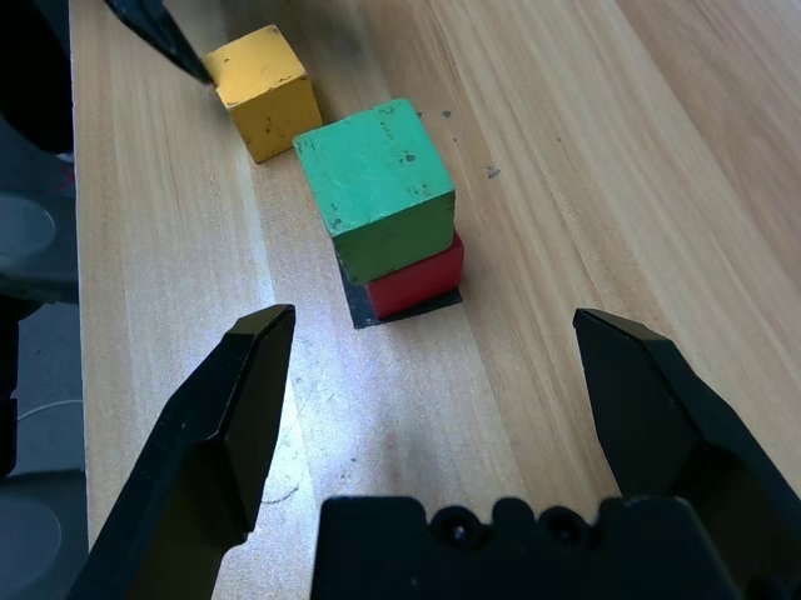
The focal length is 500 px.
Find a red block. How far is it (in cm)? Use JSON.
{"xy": [434, 275], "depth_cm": 19.7}
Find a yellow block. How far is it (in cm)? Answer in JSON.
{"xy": [263, 81], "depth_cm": 22.2}
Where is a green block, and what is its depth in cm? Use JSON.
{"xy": [382, 186], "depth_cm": 15.2}
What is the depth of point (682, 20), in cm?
26.7
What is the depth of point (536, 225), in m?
0.23
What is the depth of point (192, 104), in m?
0.27
